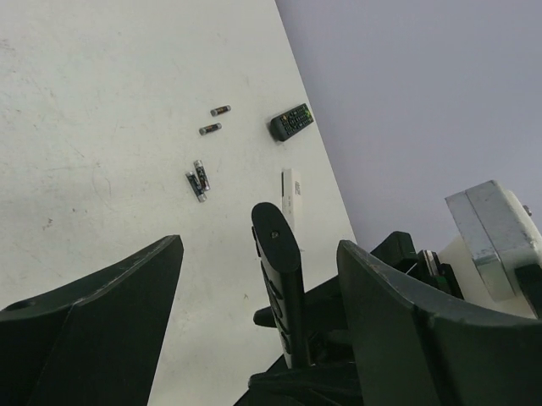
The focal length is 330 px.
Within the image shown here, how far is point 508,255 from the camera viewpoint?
128 millimetres

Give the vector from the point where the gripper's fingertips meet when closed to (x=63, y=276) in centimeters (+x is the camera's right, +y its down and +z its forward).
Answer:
(-17.9, 4.5, 14.5)

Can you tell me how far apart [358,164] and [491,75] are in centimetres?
30.6

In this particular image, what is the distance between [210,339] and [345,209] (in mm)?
525

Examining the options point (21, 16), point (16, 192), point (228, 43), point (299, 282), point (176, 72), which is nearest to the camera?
point (299, 282)

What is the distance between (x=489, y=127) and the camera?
2.098ft

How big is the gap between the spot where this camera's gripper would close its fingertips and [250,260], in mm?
348

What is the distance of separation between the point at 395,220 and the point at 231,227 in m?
0.452

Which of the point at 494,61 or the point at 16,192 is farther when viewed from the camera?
the point at 494,61

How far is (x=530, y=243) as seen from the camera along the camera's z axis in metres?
0.125

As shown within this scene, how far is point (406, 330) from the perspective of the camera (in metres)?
0.073

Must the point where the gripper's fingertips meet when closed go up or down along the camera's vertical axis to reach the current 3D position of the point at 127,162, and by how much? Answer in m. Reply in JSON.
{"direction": "up", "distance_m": 0.067}

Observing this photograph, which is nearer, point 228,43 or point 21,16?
point 21,16

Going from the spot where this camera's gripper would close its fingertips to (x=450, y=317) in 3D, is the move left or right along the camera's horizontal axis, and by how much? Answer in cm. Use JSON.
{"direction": "right", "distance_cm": 4.0}

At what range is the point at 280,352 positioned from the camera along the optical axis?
491 millimetres

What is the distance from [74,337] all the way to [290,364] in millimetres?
154

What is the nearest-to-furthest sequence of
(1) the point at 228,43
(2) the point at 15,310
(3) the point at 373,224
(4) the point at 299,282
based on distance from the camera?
(2) the point at 15,310 < (4) the point at 299,282 < (1) the point at 228,43 < (3) the point at 373,224

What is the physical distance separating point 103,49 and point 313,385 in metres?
0.411

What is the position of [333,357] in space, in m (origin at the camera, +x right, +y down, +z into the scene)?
(0.102, 0.240, 0.528)

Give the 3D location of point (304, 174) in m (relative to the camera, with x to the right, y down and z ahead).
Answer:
(0.072, -0.066, 0.685)

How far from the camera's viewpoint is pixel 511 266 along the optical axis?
12.8cm

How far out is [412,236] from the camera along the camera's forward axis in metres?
0.756

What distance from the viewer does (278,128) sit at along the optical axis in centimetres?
60.7

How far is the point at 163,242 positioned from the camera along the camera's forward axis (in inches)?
5.27

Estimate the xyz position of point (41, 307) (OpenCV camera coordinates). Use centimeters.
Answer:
(-4.9, 2.2, 7.1)

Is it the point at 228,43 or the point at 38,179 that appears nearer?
the point at 38,179
